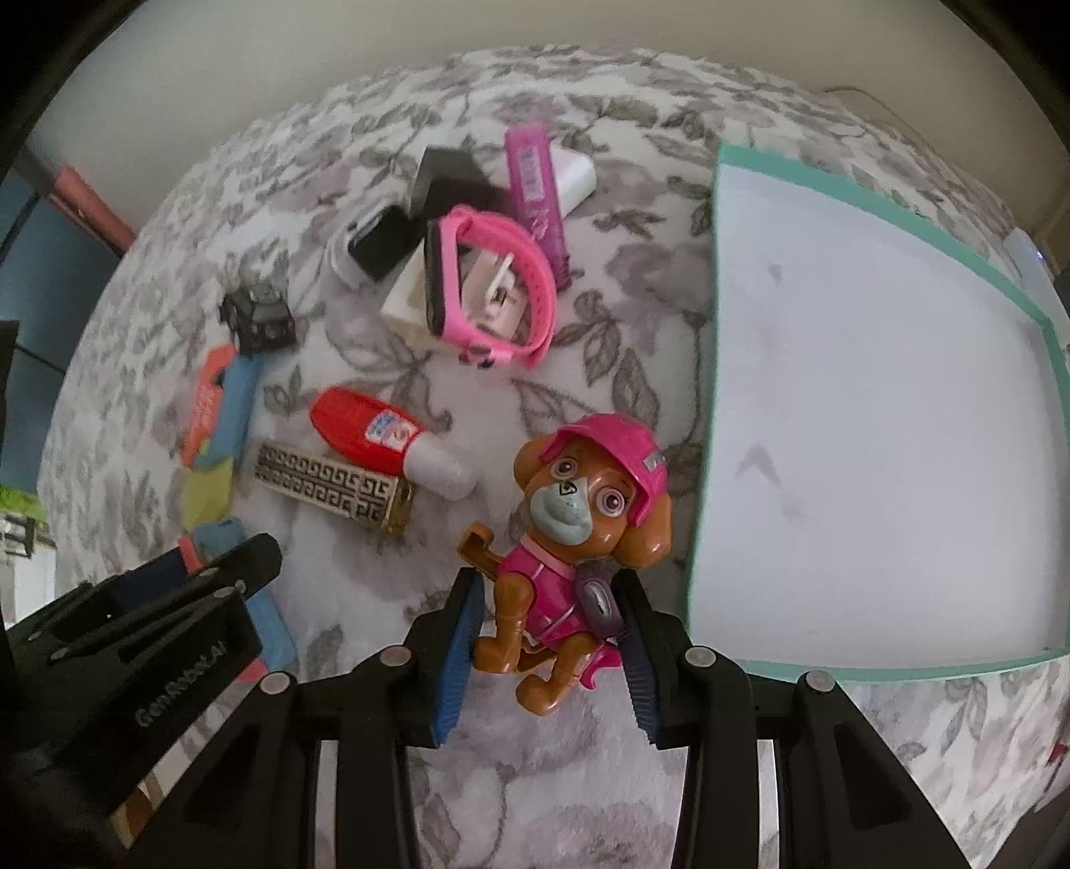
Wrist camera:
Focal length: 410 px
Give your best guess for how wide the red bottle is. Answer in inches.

0.9

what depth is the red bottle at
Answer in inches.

5.7

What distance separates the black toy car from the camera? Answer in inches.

6.4

